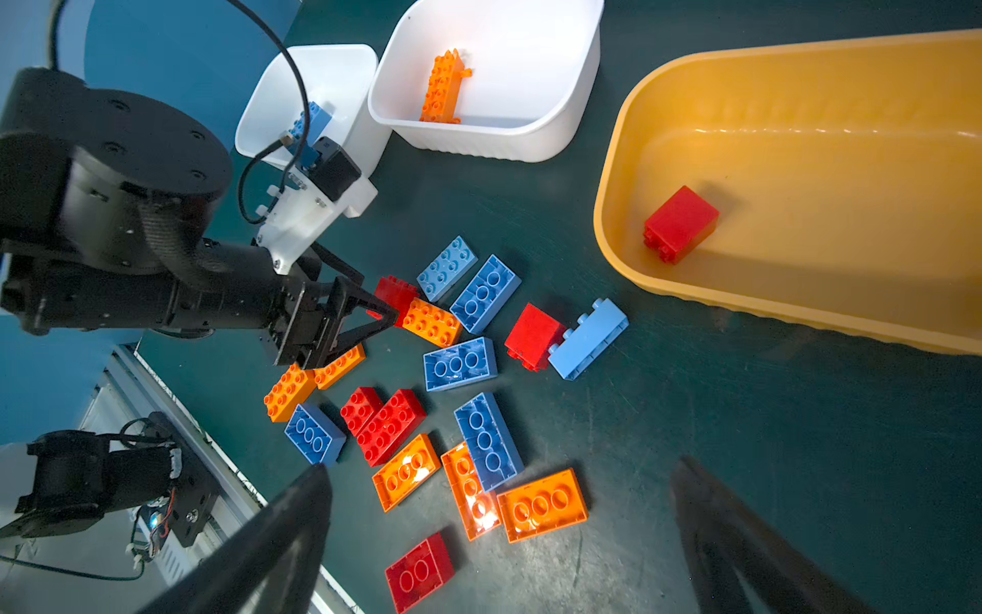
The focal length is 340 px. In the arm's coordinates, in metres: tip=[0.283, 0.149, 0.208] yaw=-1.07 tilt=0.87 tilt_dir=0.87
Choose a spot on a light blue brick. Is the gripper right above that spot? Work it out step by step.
Light blue brick: pixel (492, 286)
Where the gripper would land: (591, 447)
Gap right in the picture ≈ -0.075 m
Gap up in the picture ≈ 0.128 m
Picture right, in the arm's axes = (cos(yaw), sin(yaw)) = (cos(-1.07), sin(-1.07)) = (0.480, -0.877)
Picture up, in the arm's axes = (-sin(yaw), cos(yaw)) = (0.877, 0.480)
Move = gap right · picture right + gap up · picture up = -0.075 · (0.480, -0.877) + 0.128 · (0.877, 0.480) = (0.076, 0.127) m
Goal = tip + move = (0.283, 0.149) + (0.076, 0.127) = (0.359, 0.276) m
Distance to move = √(0.076² + 0.127²) = 0.148 m
Lined up (within 0.02 m)? 0.148 ≥ 0.02, so no
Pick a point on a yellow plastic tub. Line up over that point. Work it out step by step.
Yellow plastic tub: pixel (826, 139)
Where the gripper would land: (591, 447)
Gap right in the picture ≈ 0.191 m
Gap up in the picture ≈ 0.205 m
Picture right, in the arm's axes = (cos(yaw), sin(yaw)) = (cos(-1.07), sin(-1.07)) = (0.480, -0.877)
Picture up, in the arm's axes = (-sin(yaw), cos(yaw)) = (0.877, 0.480)
Move = gap right · picture right + gap up · picture up = 0.191 · (0.480, -0.877) + 0.205 · (0.877, 0.480) = (0.271, -0.069) m
Goal = tip + move = (0.283, 0.149) + (0.271, -0.069) = (0.554, 0.080) m
Distance to move = √(0.271² + (-0.069)²) = 0.280 m
Already lined up (within 0.02 m)? 0.280 ≥ 0.02, so no
